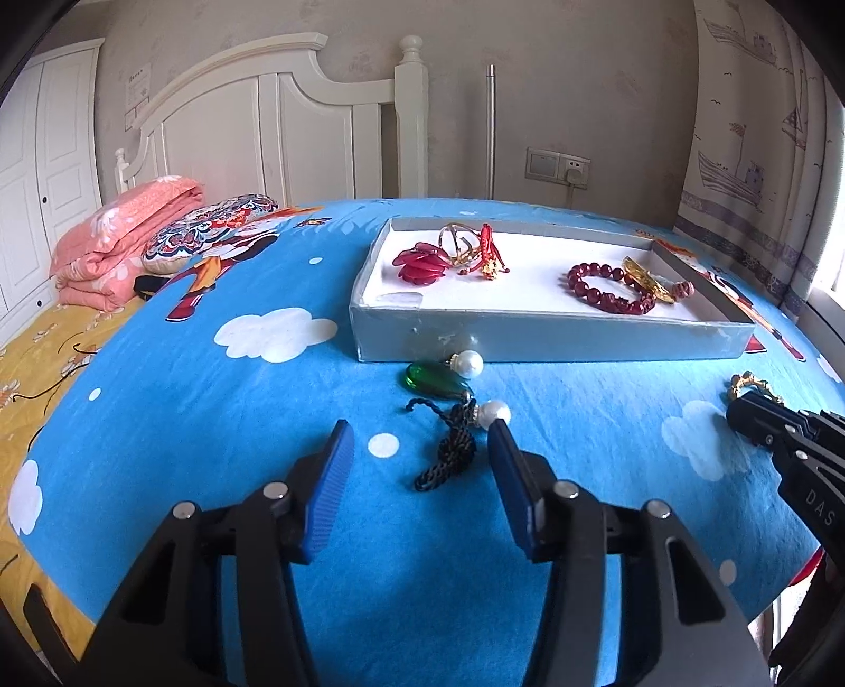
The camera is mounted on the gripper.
The pearl pendant at [468, 363] vs the wall socket at [544, 165], which is nearer the lens? Answer in JSON.
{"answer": "pearl pendant"}
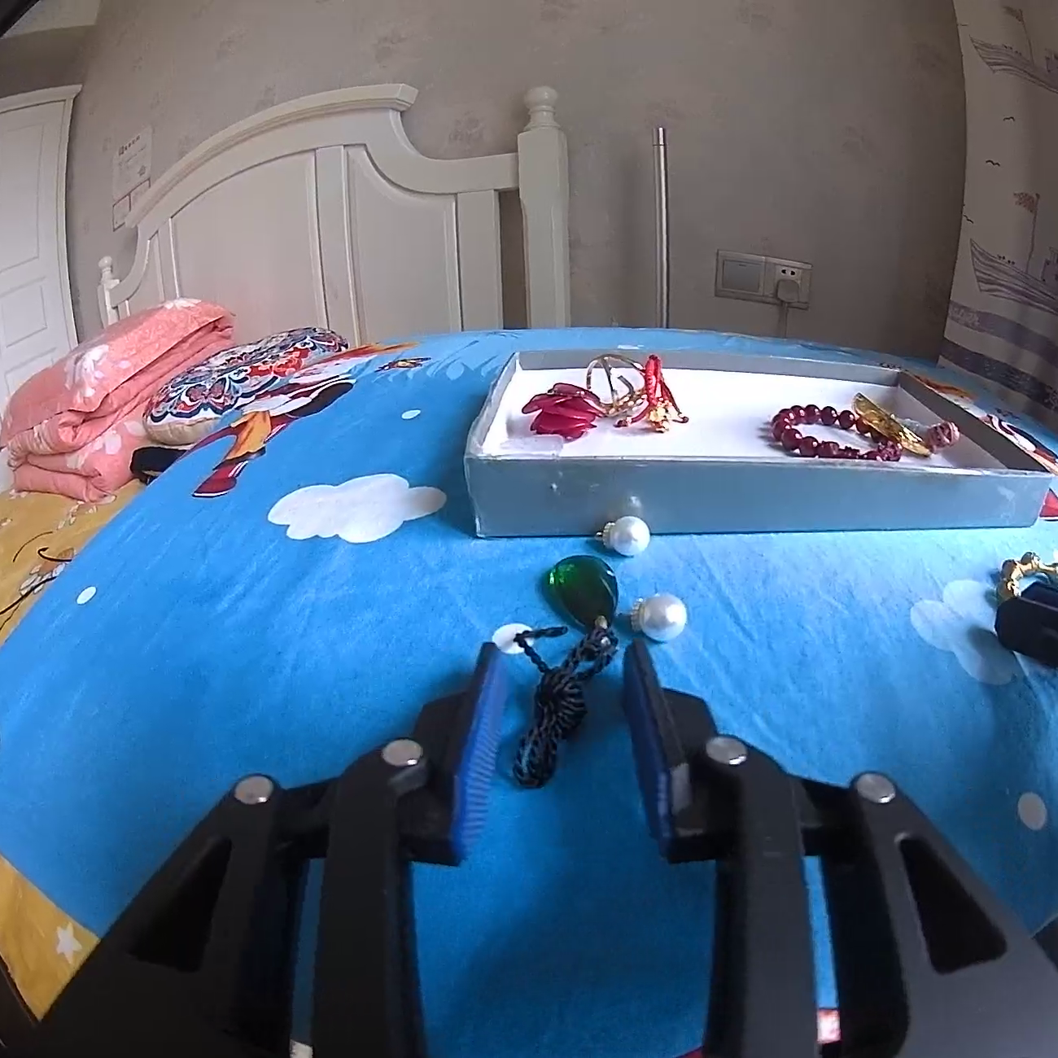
The pearl pendant at [658, 615] vs the wall socket at [749, 277], which is nearer the lens? Answer in JSON.
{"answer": "pearl pendant"}
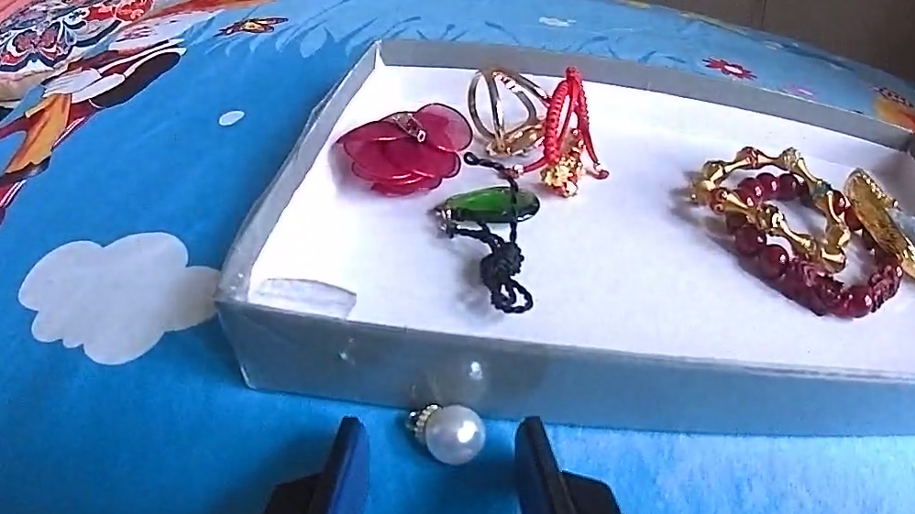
The white pearl at [452, 432] vs the patterned cushion at [70, 23], which is nearer the lens? Answer in JSON.
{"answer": "white pearl"}
